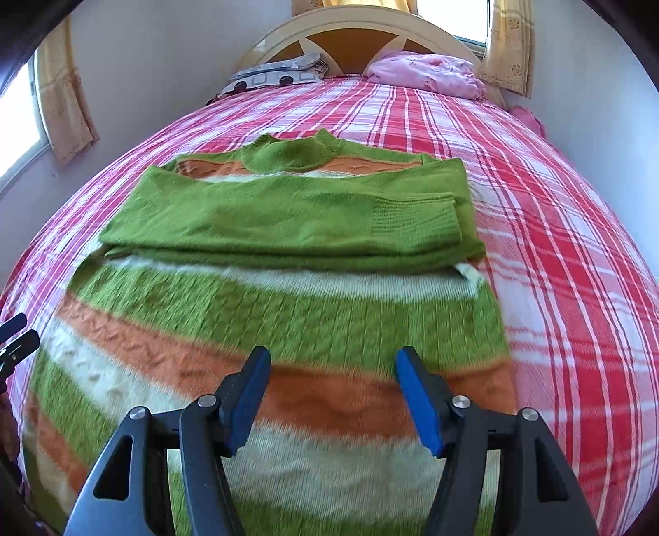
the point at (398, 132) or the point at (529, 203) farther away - the point at (398, 132)
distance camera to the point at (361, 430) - 9.8 centimetres
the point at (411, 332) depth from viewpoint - 12.8 centimetres
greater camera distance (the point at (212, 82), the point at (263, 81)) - the point at (212, 82)
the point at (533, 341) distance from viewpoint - 12.2 centimetres
